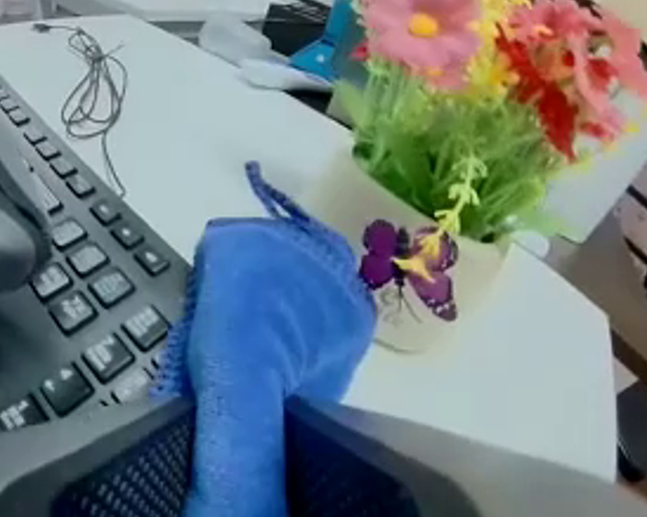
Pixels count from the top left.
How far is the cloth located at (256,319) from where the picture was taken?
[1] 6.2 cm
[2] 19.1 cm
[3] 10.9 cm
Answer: [3]
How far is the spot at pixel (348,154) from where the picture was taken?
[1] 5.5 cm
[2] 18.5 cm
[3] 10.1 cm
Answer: [2]
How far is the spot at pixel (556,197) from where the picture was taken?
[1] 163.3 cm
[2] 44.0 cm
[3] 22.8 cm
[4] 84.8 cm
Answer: [2]
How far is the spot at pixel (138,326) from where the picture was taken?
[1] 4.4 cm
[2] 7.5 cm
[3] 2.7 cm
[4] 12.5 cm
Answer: [4]
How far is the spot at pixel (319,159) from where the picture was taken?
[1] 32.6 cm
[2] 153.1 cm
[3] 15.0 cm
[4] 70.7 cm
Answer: [1]
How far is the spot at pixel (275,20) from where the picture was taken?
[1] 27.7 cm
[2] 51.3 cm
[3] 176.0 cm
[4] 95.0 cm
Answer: [2]
